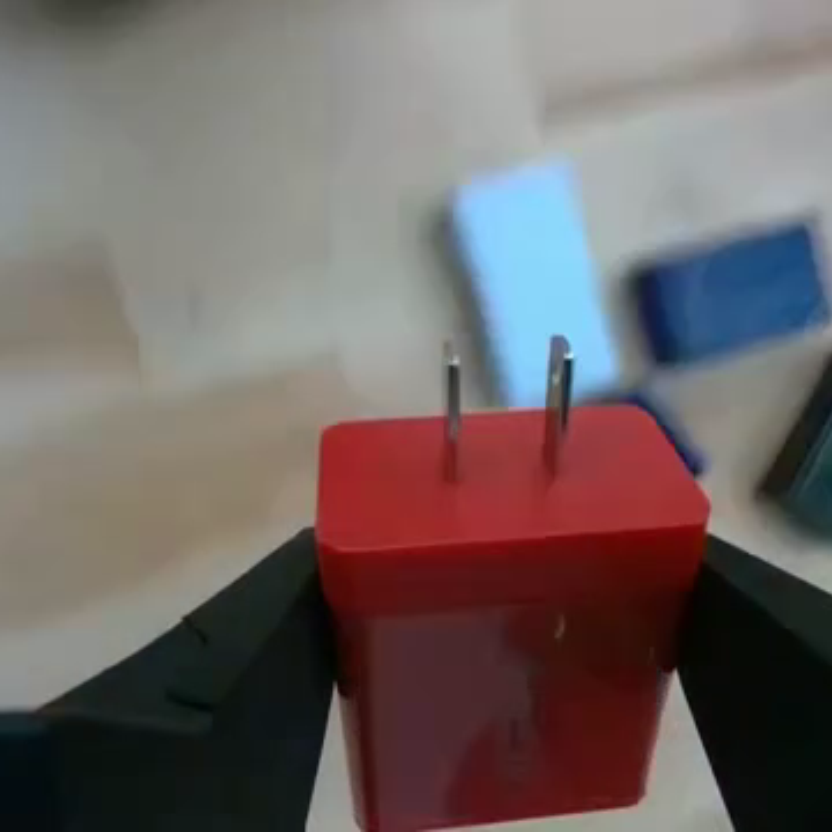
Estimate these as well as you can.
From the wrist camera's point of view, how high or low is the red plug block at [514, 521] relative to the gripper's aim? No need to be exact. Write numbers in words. Two centimetres up.
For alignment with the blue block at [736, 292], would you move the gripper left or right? Right.
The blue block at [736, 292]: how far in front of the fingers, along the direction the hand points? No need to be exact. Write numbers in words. Twelve centimetres.
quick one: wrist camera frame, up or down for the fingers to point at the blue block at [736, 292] Up.
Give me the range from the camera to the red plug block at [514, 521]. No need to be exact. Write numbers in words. Eight centimetres.
